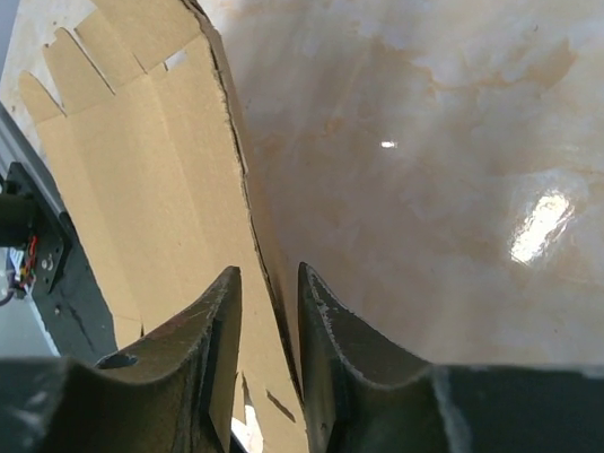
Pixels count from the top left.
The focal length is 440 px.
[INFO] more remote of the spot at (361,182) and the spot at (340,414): the spot at (361,182)
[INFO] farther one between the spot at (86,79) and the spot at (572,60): the spot at (86,79)
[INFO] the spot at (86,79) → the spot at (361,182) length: 17.5 centimetres
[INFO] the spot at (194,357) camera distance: 7.6 centimetres
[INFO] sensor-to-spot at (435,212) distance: 21.9 centimetres
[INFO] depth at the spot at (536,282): 19.1 centimetres
